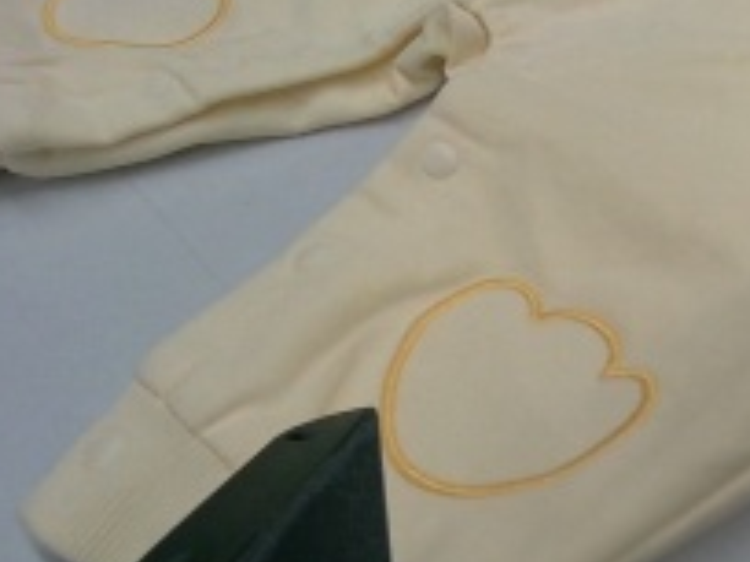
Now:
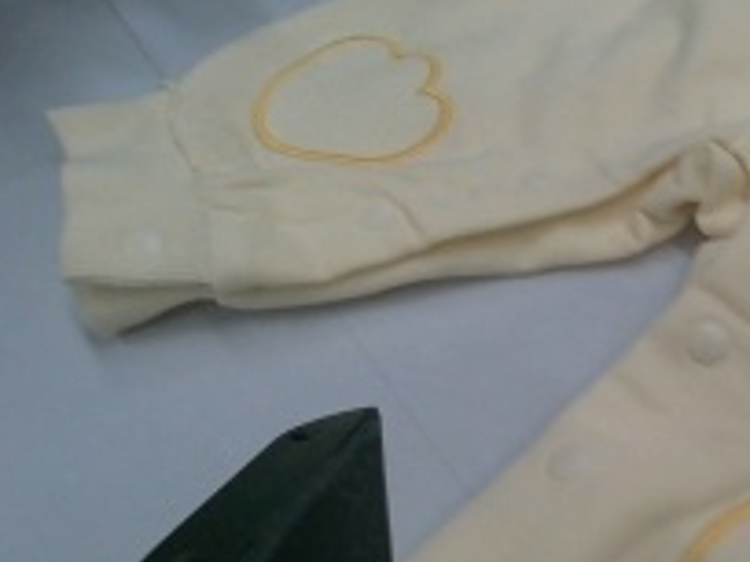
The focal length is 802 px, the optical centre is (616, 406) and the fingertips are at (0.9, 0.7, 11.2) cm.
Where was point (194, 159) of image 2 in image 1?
out of view
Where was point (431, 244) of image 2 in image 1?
[206, 106]
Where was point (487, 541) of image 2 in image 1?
[235, 318]
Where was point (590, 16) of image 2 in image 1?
out of view
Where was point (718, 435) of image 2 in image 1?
[447, 231]
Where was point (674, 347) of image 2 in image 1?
[410, 165]
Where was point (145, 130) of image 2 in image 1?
out of view
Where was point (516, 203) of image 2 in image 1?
[284, 68]
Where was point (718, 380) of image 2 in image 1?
[448, 189]
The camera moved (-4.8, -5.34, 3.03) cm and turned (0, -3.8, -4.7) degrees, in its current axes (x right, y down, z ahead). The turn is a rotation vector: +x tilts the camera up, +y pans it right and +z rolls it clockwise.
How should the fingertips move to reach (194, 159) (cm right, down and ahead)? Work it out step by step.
Same point in image 1: out of view, so can't triangulate
Depth ≈ 21.6 cm
Right of the camera = (x - centre x) × depth / focal length = (194 - 616) × 21.6 / 802 = -11.4 cm
Down from the camera = (y - centre y) × depth / focal length = (159 - 406) × 21.6 / 802 = -6.7 cm
From the fingertips = (right, down, depth) - fingertips = (-11.4, -6.7, 21.6) - (0.9, 0.7, 11.2) = (-12.3, -7.4, 10.4) cm
Between the fingers? no
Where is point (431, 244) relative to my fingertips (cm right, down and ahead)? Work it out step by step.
Same point in image 1: (206, 106)
Lens distortion: small
Without the rotation = (206, 106) rotated by (0, 3.8, 4.7) degrees = (296, 85)
Disparity in y = 85 - 244 = -159 px
Pixels from centre = 85 - 406 = -321 px
Depth = (focal length × move down - pixels from centre × move ahead) / disparity = (802 × (-5.34) - (-321) × 3.03) / (-159) = (-4282.68 - (-972.63)) / (-159) = -3310.05 / (-159) = 20.8 cm
Right of the camera = (x - centre x) × depth / focal length = (431 - 616) × 20.8 / 802 = -4.8 cm
Down from the camera = (y - centre y) × depth / focal length = (244 - 406) × 20.8 / 802 = -4.2 cm
From the fingertips = (right, down, depth) - fingertips = (-4.8, -4.2, 20.8) - (0.9, 0.7, 11.2) = (-5.7, -4.9, 9.6) cm
Between the fingers? no
